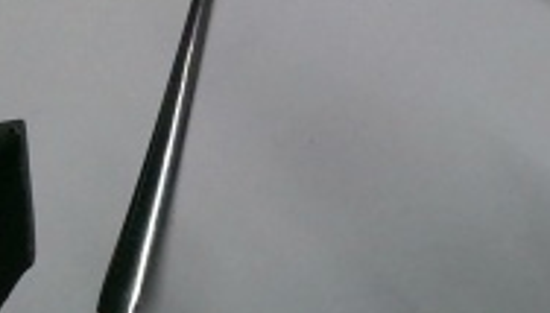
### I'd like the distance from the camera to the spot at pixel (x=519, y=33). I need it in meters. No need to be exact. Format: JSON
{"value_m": 0.17}

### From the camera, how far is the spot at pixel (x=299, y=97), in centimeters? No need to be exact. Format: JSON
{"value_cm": 16}

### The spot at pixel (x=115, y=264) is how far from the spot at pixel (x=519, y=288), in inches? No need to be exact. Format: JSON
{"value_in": 3}

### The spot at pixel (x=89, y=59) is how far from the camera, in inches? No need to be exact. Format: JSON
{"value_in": 7}

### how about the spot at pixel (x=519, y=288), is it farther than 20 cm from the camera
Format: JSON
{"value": false}

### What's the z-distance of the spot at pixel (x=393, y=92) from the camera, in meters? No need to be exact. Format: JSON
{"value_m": 0.16}

